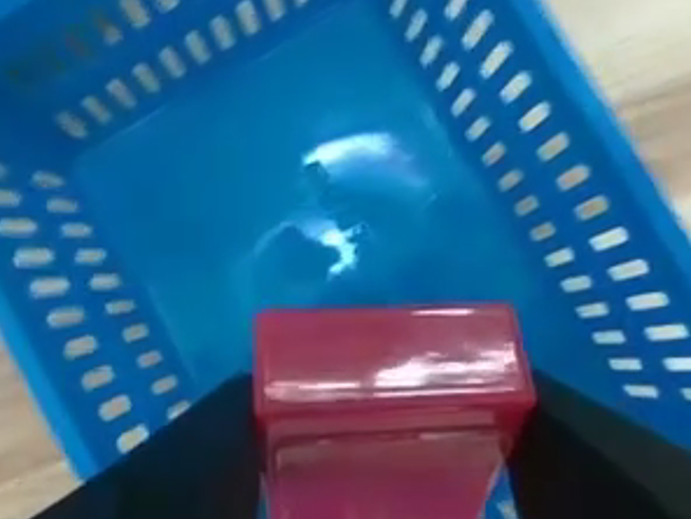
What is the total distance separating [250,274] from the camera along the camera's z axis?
19.2cm

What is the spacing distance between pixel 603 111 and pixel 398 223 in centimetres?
6.8

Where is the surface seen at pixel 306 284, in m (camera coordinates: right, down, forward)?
(-0.010, 0.006, 0.191)

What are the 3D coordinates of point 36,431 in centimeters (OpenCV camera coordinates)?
(-8.0, 4.4, 19.0)

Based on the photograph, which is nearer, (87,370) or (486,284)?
(87,370)

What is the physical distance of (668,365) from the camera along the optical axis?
15.4cm

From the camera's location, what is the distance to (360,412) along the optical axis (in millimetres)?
91

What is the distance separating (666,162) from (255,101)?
0.345 feet

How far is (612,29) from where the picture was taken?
19.6 centimetres

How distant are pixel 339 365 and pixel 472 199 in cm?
10.7

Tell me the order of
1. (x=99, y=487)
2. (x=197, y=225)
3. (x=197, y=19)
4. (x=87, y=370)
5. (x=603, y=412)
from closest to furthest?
(x=99, y=487) → (x=603, y=412) → (x=87, y=370) → (x=197, y=19) → (x=197, y=225)

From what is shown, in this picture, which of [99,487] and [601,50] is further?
[601,50]

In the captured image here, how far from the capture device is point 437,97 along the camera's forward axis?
189 mm

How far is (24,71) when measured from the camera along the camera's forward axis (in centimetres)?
15.4

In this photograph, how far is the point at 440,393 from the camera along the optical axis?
0.301 feet

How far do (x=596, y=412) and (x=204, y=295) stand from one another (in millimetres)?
121

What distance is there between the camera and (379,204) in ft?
0.630
